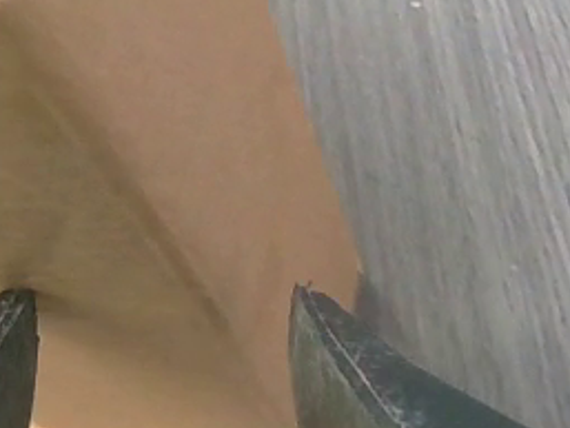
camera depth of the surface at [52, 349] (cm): 16.2
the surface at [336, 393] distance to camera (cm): 11.0
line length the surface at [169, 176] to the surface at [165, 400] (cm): 7.3
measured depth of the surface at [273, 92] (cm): 18.4
